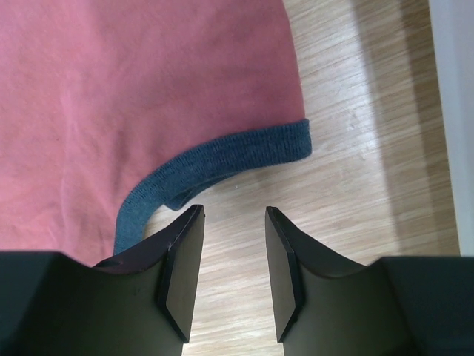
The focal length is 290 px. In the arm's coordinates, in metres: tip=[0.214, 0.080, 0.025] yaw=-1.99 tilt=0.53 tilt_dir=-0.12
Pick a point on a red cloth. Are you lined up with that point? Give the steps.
Red cloth: at (115, 85)
Where the gripper would land: (237, 199)
Gap right in the image ≈ -0.060 m
Gap up in the image ≈ 0.061 m
Image right, in the arm's axes = (cos(yaw), sin(yaw)) = (cos(-1.99), sin(-1.99)) = (-0.407, -0.913)
Image up, in the arm's axes = (-sin(yaw), cos(yaw)) = (0.913, -0.407)
Move = gap right × image right + gap up × image up = -0.060 × (-0.407, -0.913) + 0.061 × (0.913, -0.407) = (0.080, 0.030) m
Goal = tip + move = (0.214, 0.080) + (0.080, 0.030) = (0.294, 0.110) m
Length of the move = √(0.080² + 0.030²) = 0.085 m
Lined up (within 0.02 m)? 0.085 ≥ 0.02, so no
